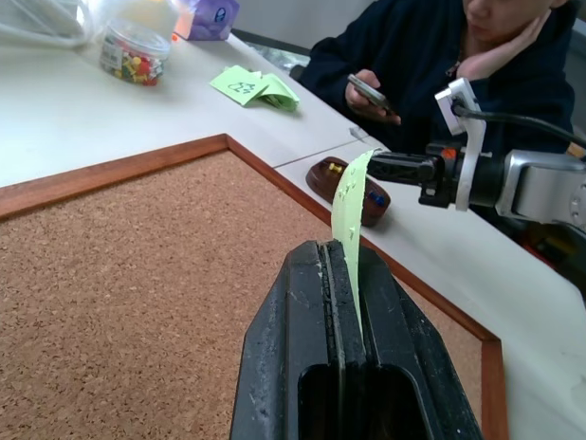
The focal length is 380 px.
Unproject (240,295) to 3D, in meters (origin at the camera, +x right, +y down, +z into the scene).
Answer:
(-0.029, 0.043, 0.208)

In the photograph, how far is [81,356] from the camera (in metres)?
0.14

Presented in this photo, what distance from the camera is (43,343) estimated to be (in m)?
0.14

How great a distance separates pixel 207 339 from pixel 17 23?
320 mm

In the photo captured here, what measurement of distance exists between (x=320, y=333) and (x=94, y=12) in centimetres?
42.4

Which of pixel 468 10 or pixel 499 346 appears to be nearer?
pixel 499 346

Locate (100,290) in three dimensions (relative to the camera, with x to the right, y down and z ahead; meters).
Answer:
(-0.088, 0.033, 0.170)

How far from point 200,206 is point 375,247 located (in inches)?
6.71

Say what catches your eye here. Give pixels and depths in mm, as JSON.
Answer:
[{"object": "note", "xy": [349, 216], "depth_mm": 84}]

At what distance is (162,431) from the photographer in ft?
0.45

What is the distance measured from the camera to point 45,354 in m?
0.14

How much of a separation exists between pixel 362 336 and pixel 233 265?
0.554 ft

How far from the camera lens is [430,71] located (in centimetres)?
77.9

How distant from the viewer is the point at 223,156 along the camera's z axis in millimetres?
325

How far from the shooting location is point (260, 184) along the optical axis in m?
0.32

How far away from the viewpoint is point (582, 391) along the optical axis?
32.6 centimetres

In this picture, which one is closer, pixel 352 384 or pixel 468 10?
pixel 352 384

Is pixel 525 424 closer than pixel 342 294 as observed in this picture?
No
